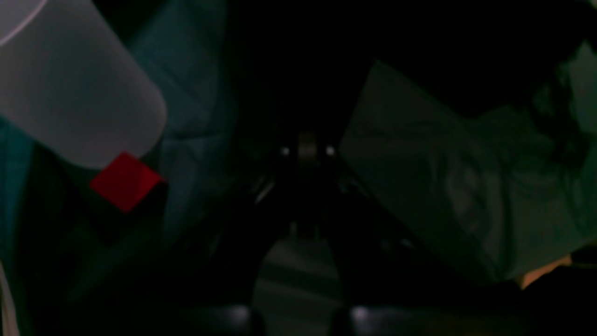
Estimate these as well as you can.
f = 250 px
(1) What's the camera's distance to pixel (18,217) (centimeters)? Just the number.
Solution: 18
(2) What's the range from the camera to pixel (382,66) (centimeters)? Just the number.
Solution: 28
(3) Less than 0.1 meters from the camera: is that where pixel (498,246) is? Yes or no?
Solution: No.
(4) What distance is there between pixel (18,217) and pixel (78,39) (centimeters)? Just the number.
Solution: 15
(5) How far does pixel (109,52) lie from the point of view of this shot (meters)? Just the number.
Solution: 0.14
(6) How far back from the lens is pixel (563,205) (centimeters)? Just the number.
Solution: 31
